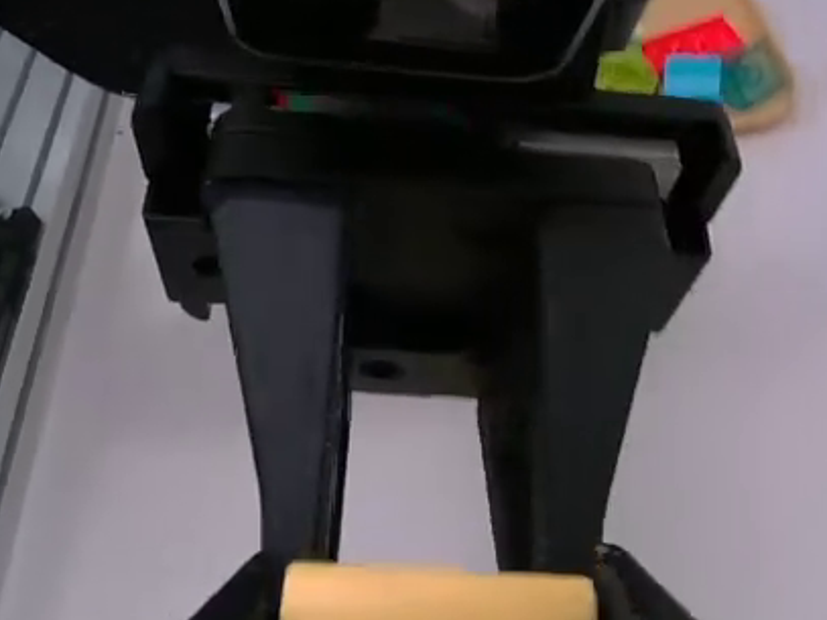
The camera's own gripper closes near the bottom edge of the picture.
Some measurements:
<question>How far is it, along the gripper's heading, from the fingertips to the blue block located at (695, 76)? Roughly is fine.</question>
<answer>about 41 cm</answer>
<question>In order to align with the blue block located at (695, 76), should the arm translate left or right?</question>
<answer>right</answer>
